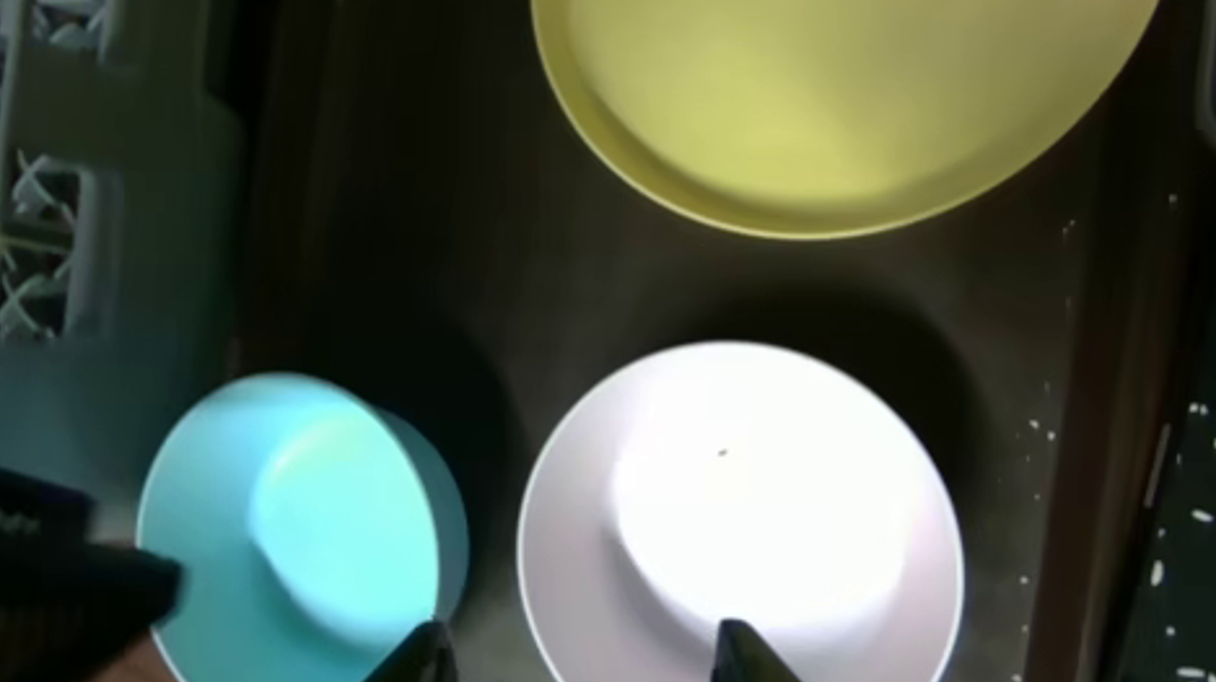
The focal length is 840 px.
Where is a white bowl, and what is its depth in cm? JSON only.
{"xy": [740, 501], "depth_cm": 26.9}
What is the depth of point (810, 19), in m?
0.267
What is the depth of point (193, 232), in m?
0.318
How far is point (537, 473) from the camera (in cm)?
25.7
